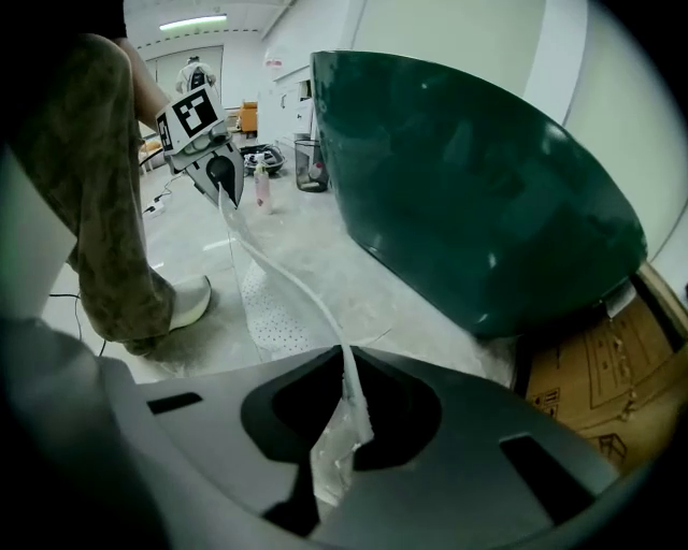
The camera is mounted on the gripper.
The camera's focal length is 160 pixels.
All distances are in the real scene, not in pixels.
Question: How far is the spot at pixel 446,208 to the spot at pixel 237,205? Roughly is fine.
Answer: 414 millimetres.

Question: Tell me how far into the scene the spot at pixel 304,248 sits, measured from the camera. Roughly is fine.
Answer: 578 millimetres.

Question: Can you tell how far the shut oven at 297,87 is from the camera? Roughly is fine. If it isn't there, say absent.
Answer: absent

